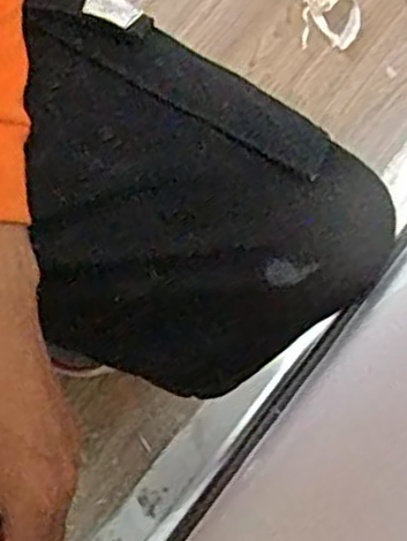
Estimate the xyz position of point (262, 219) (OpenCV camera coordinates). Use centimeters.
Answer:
(3.1, -2.8, 45.2)

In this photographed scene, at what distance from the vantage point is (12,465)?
38.0 centimetres

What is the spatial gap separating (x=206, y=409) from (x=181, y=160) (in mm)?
549

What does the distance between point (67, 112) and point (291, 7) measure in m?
0.715

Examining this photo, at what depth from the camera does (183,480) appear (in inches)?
36.72

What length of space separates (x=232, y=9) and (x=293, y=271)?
0.750 meters

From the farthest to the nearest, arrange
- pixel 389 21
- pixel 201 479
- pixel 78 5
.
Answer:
pixel 389 21, pixel 201 479, pixel 78 5

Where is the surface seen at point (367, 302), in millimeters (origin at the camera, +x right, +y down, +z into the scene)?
(93, 18, 485)

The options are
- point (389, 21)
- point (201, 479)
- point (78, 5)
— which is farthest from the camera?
point (389, 21)

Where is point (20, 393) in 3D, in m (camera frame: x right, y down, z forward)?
(-0.089, 0.060, 0.390)

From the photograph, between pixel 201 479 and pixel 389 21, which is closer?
pixel 201 479

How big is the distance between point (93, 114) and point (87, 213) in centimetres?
6.2

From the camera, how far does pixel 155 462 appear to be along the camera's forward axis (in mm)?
958

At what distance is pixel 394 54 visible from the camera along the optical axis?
3.605ft

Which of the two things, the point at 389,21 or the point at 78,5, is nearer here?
the point at 78,5

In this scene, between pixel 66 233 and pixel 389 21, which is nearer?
pixel 66 233

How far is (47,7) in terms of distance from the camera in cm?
44.4

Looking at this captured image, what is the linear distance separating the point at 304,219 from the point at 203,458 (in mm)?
541

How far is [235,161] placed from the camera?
1.477 ft

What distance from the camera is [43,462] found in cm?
39.1

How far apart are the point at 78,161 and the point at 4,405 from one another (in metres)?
0.157

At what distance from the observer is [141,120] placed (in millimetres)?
450

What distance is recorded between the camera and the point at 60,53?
0.445 meters
